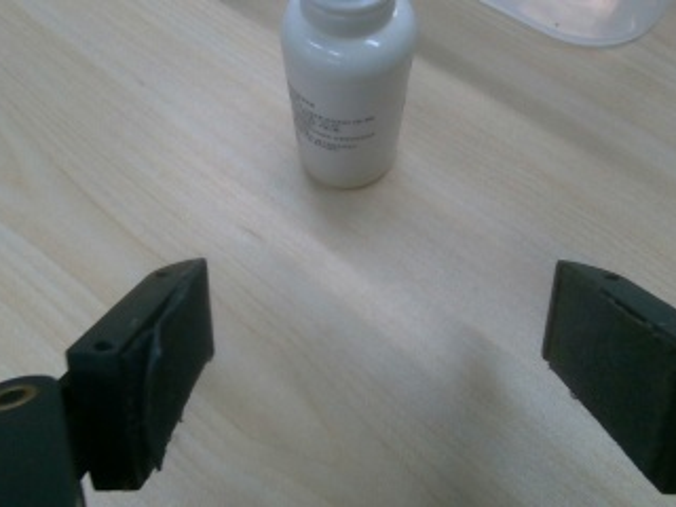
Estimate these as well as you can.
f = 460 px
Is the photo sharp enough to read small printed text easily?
No, the image is soft and low in resolution, so the small print is hard to read.
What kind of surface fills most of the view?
A light wood-grain tabletop
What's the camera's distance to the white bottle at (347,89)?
0.101 metres.
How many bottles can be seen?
One bottle
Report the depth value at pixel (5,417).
0.056 metres.
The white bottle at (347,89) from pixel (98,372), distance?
0.074 metres.
